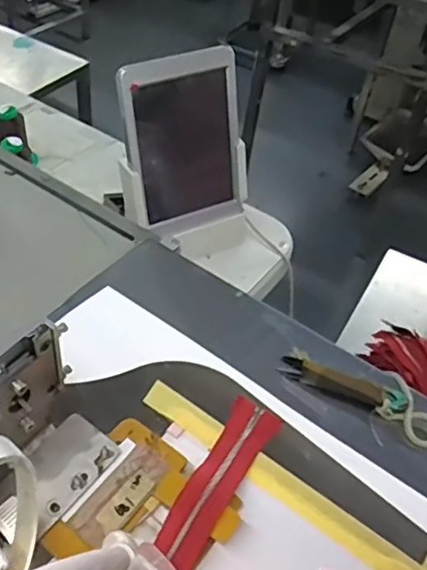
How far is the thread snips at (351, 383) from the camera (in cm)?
51.0
